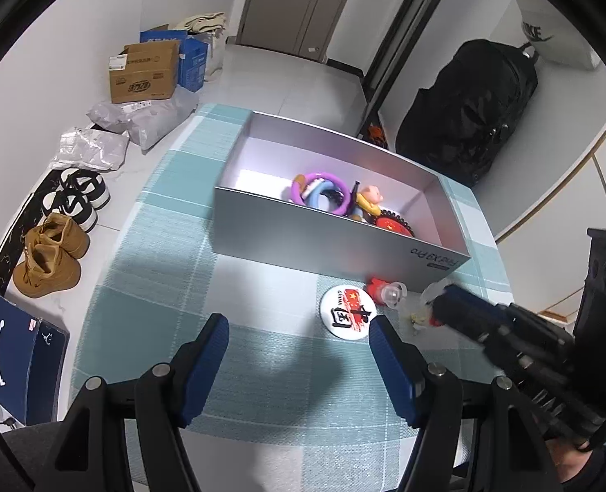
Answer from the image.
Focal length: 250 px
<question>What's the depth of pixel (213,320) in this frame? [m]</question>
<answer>0.102 meters</answer>
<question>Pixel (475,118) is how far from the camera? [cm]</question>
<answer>36.7 centimeters</answer>
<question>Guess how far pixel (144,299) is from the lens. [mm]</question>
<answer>134 millimeters</answer>
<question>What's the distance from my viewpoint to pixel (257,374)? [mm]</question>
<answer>133 millimeters</answer>
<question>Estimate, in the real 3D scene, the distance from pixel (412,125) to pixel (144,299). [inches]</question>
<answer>25.9 inches</answer>
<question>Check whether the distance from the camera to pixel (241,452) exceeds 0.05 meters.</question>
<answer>Yes</answer>
